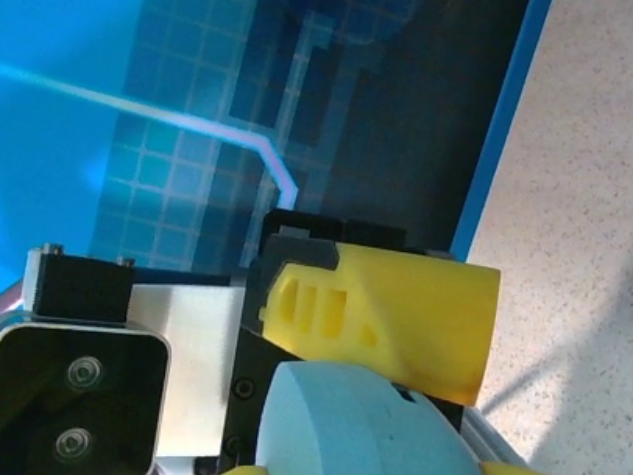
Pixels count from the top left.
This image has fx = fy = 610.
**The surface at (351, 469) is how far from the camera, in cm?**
7.5 centimeters

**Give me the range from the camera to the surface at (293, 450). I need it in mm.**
84 millimeters

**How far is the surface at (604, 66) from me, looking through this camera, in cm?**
52.5 centimeters

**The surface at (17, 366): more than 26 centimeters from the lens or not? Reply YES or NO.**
NO

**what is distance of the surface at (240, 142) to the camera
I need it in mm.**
705 millimeters

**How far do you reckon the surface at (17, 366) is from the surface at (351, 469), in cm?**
10.4 centimeters

